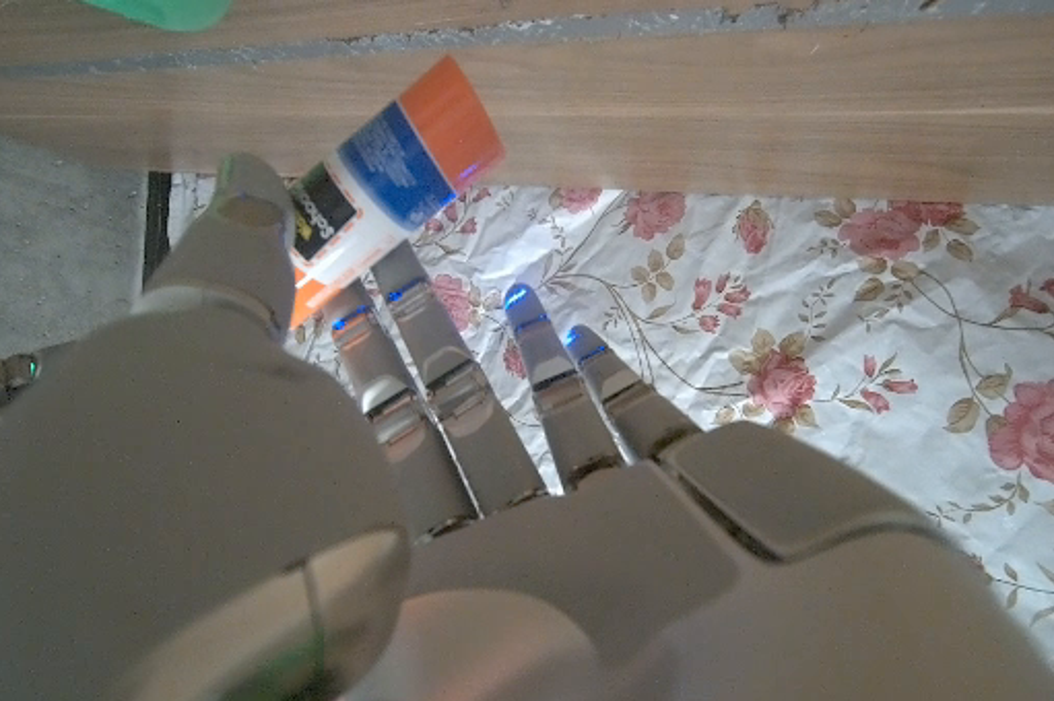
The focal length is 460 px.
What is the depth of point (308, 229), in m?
0.118
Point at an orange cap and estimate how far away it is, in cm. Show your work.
Location: (442, 104)
Endpoints: (425, 141), (481, 106)
Size in the image = √((481 − 425)² + (141 − 106)²) = 66 px
Actual size ≈ 1.6 cm
Depth = focal length × actual size / size in the image = 460 × 1.6 / 66 = 11.2 cm
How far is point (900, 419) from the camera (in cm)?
41.2
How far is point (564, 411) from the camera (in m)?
0.123
